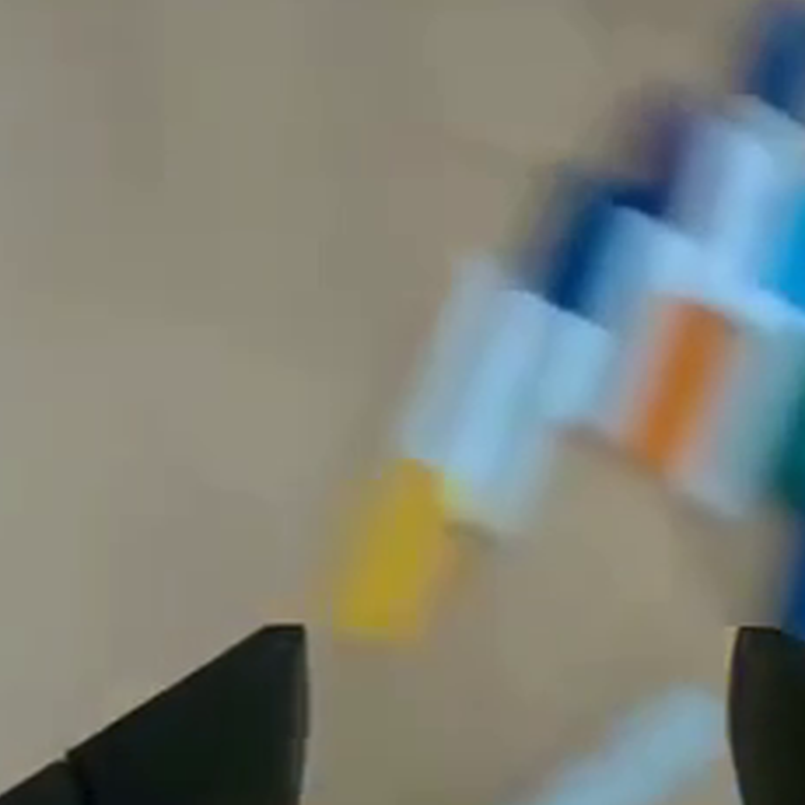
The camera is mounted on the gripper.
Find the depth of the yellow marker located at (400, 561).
roughly 9.2 in
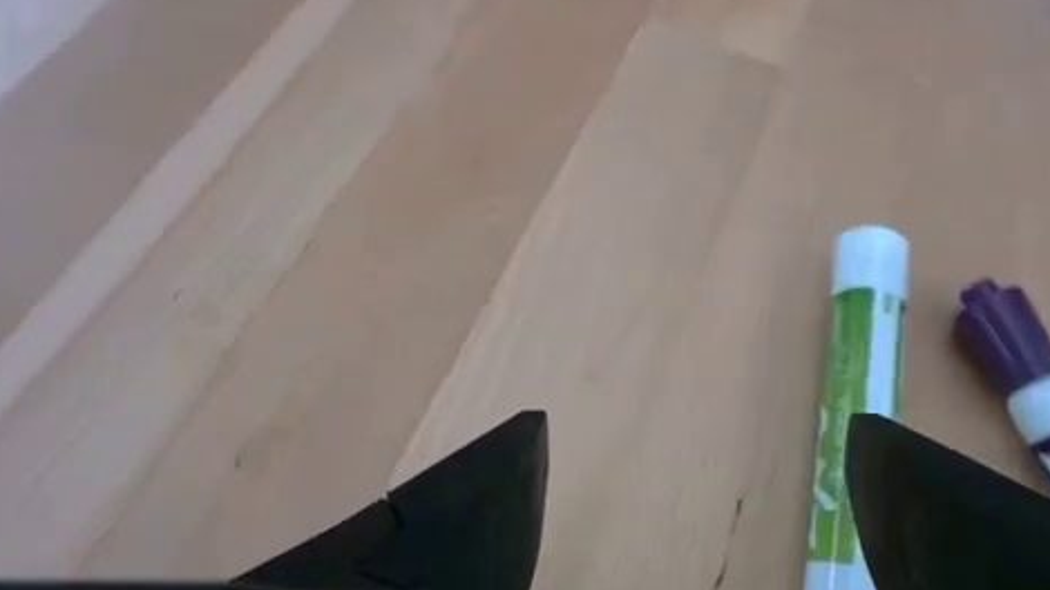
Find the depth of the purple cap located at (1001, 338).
roughly 6.8 in
